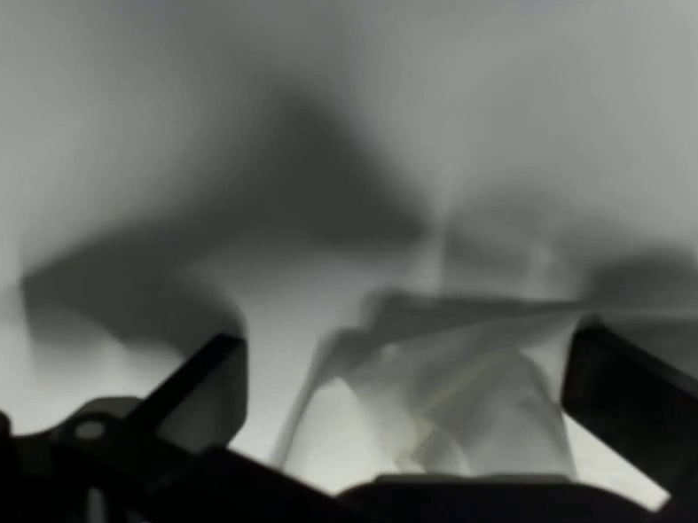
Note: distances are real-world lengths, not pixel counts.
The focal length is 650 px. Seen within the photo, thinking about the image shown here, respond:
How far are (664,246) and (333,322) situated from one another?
76 millimetres

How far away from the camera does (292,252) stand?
5.43 inches

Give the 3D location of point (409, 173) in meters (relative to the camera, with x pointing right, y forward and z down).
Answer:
(0.012, 0.136, -0.018)

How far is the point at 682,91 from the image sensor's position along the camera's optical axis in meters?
0.141

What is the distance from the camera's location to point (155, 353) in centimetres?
14.1

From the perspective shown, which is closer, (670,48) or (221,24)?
(221,24)

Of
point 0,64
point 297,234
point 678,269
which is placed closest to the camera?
point 0,64

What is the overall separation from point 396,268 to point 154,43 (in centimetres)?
6.8

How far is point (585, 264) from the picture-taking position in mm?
153

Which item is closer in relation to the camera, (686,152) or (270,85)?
(270,85)

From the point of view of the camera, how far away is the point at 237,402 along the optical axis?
0.140 m

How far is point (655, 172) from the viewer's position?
0.147 m

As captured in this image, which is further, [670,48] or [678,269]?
[678,269]

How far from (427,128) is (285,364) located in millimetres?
61

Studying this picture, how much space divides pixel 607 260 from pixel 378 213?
0.178ft

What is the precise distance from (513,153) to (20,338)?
4.37 inches

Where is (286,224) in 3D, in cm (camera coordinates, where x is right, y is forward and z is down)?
(-1.3, 13.5, -0.8)

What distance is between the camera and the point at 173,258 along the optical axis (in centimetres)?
13.3

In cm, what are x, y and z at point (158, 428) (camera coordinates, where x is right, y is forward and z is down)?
(-3.2, 10.8, 2.9)

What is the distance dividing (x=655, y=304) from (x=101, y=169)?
127mm

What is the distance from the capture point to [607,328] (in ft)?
0.517

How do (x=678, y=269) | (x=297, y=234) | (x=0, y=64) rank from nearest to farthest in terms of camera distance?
(x=0, y=64)
(x=297, y=234)
(x=678, y=269)

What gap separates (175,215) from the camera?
0.129 metres
